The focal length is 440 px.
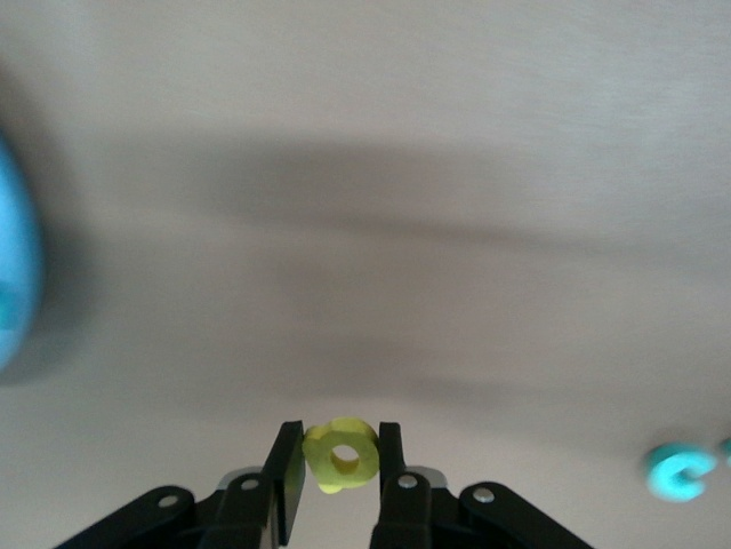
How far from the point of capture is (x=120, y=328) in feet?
0.743

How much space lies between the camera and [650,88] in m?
0.155

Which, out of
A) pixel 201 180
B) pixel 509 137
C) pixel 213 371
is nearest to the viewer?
pixel 509 137

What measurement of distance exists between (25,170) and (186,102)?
0.090 metres

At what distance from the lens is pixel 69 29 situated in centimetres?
18.0

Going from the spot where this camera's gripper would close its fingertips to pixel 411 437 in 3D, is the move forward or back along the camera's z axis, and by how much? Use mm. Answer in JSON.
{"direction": "forward", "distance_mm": 56}

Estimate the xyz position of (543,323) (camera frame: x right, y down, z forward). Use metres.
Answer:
(0.075, 0.019, 0.190)

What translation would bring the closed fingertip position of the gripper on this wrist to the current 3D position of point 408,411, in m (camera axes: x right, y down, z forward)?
(0.029, 0.002, 0.052)

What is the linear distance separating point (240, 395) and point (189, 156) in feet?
0.394

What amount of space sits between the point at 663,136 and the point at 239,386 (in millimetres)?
215

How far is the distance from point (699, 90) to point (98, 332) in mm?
283

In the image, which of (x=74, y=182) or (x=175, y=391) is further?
(x=175, y=391)

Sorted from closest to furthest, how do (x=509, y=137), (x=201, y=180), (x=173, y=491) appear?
1. (x=173, y=491)
2. (x=509, y=137)
3. (x=201, y=180)

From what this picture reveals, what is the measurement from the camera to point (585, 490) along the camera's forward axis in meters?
0.215

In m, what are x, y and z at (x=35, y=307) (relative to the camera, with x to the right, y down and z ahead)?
(-0.165, 0.014, 0.217)

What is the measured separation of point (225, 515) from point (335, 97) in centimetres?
14.6

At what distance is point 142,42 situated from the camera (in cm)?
17.7

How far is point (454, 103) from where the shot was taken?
16.7 cm

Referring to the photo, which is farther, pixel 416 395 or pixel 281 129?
pixel 416 395

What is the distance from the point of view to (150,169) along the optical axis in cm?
19.5

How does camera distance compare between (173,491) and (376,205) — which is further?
(376,205)

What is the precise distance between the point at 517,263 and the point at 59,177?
209 millimetres

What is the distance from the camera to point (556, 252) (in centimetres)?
17.9

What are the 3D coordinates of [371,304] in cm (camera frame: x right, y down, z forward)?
(0.1, 1.1, 20.0)

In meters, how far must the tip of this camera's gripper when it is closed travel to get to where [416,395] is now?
0.058

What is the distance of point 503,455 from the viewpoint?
216 millimetres

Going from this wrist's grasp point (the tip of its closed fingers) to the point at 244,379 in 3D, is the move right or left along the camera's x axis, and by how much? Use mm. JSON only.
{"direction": "left", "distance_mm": 53}
